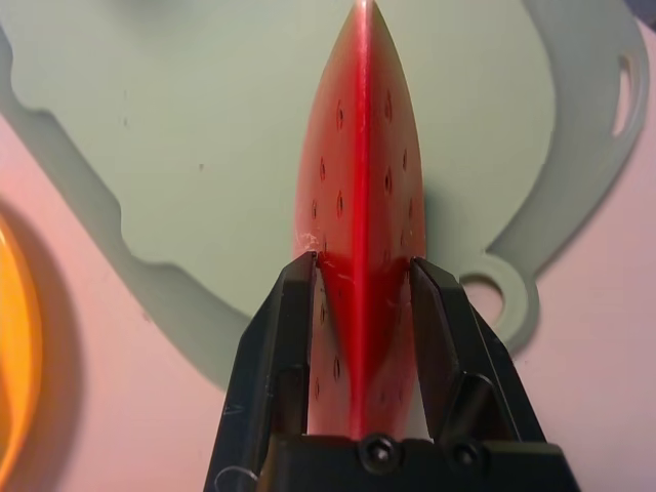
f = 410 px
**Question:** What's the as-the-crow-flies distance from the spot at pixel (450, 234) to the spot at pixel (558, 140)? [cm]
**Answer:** around 5 cm

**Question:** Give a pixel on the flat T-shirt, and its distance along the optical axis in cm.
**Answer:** not in view

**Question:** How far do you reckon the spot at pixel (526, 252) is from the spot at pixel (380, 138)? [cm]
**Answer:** around 8 cm

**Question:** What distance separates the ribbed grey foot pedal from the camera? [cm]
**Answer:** no ribbed grey foot pedal in this image

